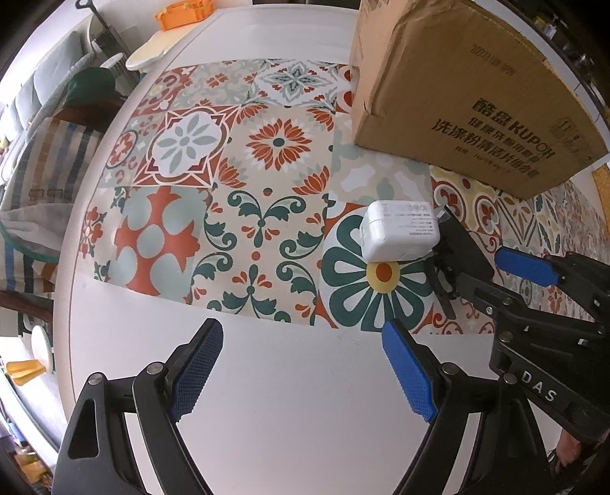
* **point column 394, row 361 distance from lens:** 9.5cm
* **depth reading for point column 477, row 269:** 13.8cm
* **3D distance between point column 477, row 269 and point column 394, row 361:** 10.5cm
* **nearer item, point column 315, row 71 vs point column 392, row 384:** Point column 392, row 384
